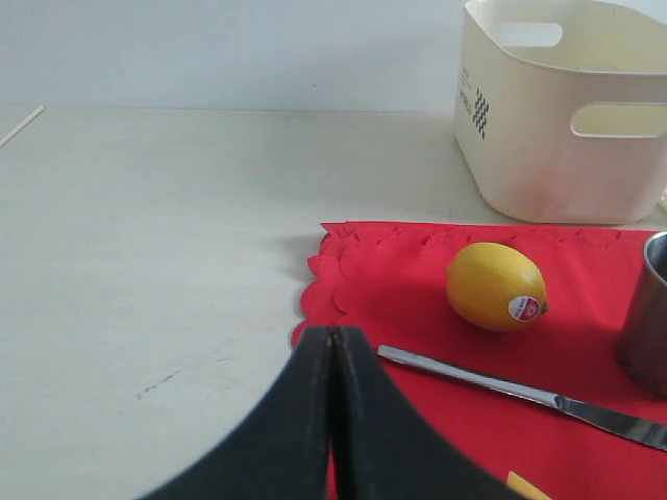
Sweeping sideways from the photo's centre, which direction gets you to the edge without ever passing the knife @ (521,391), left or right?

left

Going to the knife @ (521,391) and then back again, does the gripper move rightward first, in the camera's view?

yes

